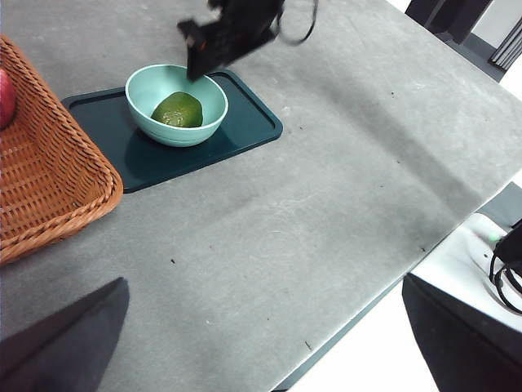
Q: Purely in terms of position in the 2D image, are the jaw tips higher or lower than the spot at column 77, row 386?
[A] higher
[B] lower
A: [A]
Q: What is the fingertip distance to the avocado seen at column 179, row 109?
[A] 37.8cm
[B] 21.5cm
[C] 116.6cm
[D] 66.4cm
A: [A]
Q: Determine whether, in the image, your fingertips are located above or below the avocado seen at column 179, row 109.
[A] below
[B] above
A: [A]
